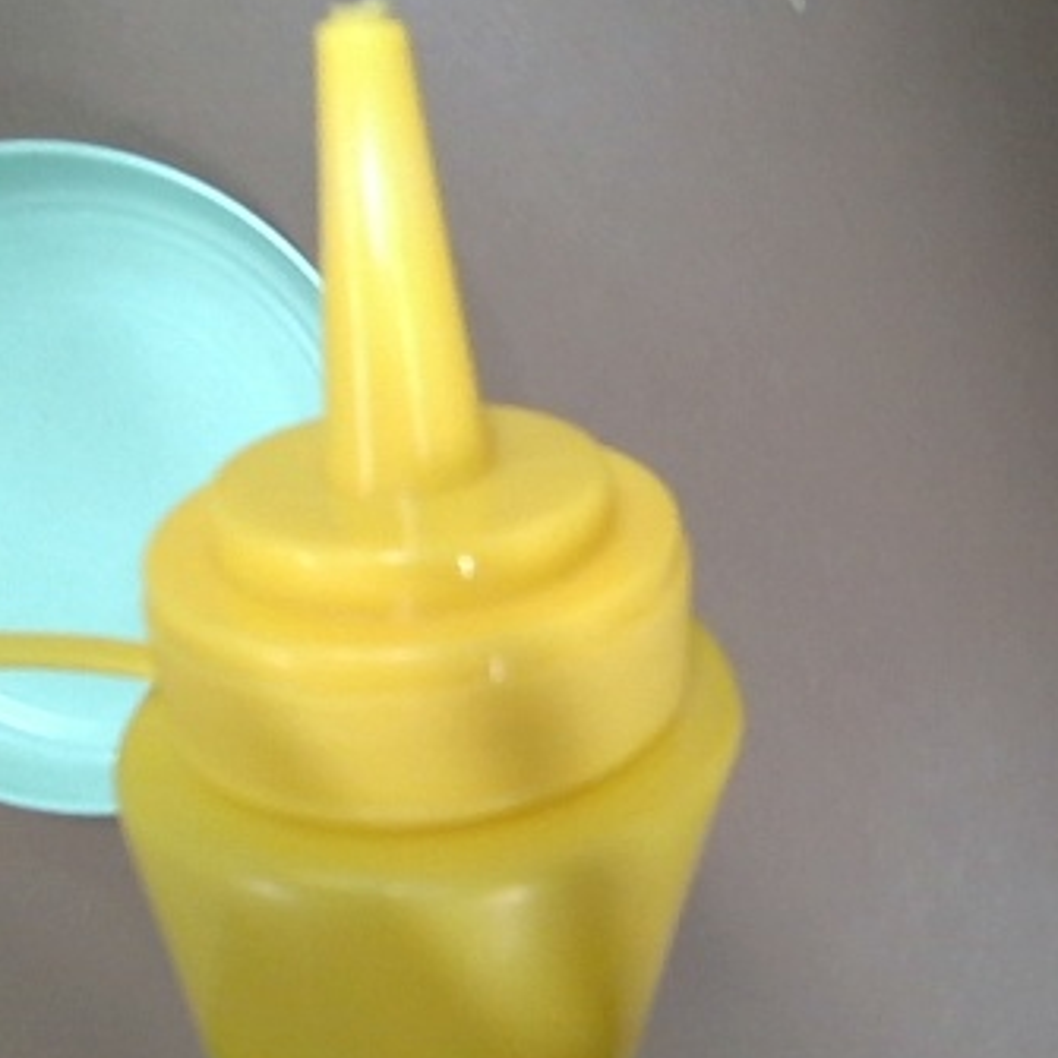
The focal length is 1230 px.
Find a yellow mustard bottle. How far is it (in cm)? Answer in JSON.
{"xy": [431, 743], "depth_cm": 7.2}
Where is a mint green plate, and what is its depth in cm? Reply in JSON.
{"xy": [17, 345], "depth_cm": 36.7}
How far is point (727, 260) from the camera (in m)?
0.384
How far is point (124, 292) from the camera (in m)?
0.365
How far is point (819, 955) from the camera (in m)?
0.442
